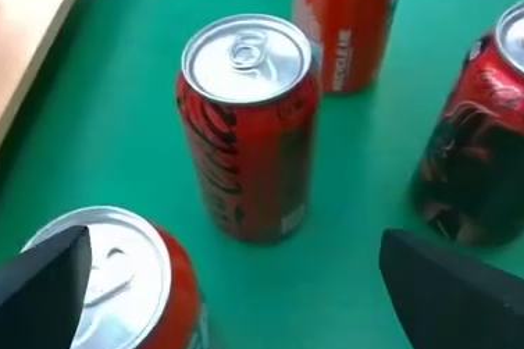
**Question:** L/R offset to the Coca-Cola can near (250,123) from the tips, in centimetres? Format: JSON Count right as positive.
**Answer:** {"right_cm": 1.1}

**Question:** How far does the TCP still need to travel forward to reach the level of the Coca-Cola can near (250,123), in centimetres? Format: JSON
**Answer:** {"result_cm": 7.8}

